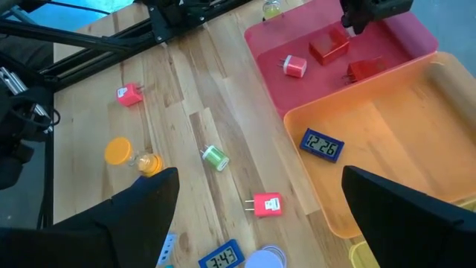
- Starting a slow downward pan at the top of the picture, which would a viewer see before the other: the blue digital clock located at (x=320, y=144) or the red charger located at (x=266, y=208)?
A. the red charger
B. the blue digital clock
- B.
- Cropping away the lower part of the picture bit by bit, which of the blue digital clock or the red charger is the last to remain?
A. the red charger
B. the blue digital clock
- B.
